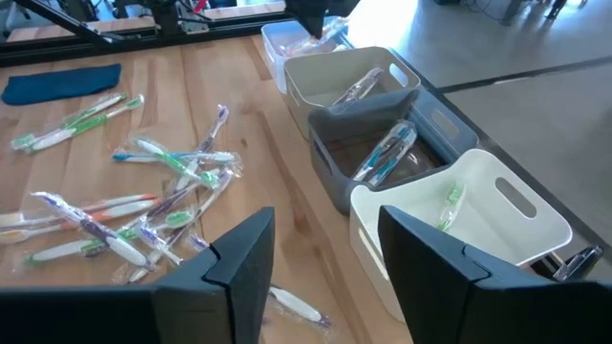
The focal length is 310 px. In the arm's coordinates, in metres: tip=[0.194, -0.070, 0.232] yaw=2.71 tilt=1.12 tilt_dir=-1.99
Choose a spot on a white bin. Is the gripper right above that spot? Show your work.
White bin: pixel (478, 206)
Going straight down, the gripper lands: below the picture
Offset right in the picture ≈ 0.214 m
Offset up in the picture ≈ 0.182 m
Picture right, in the arm's axes = (cos(yaw), sin(yaw)) = (cos(2.71), sin(2.71)) = (-0.908, 0.418)
Picture up, in the arm's axes = (-sin(yaw), cos(yaw)) = (-0.418, -0.908)
Move = offset right × picture right + offset up × picture up = 0.214 × (-0.908, 0.418) + 0.182 × (-0.418, -0.908) = (-0.270, -0.076) m
Target = tip + move = (0.194, -0.070) + (-0.270, -0.076) = (-0.076, -0.146) m
Distance to move = √((-0.270)² + (-0.076)²) = 0.280 m
Lined up (within 0.02 m)? 0.280 ≥ 0.02, so no
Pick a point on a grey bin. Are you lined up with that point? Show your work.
Grey bin: pixel (383, 157)
Going straight down, the gripper lands: below the picture
Offset right in the picture ≈ 0.102 m
Offset up in the picture ≈ 0.265 m
Picture right, in the arm's axes = (cos(yaw), sin(yaw)) = (cos(2.71), sin(2.71)) = (-0.908, 0.418)
Picture up, in the arm's axes = (-sin(yaw), cos(yaw)) = (-0.418, -0.908)
Move = offset right × picture right + offset up × picture up = 0.102 × (-0.908, 0.418) + 0.265 × (-0.418, -0.908) = (-0.203, -0.198) m
Target = tip + move = (0.194, -0.070) + (-0.203, -0.198) = (-0.009, -0.268) m
Distance to move = √((-0.203)² + (-0.198)²) = 0.284 m
Lined up (within 0.02 m)? 0.284 ≥ 0.02, so no
